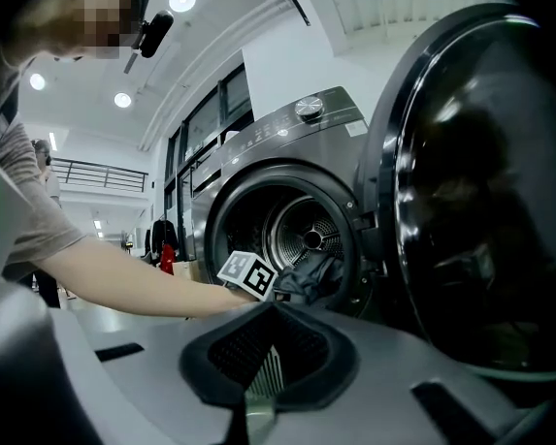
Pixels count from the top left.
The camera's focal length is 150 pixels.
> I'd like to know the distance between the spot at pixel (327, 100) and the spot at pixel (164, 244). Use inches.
134.5 inches
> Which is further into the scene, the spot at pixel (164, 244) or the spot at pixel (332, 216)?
the spot at pixel (164, 244)
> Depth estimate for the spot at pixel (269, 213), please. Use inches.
32.4 inches
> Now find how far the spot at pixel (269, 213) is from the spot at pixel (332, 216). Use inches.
22.4 inches
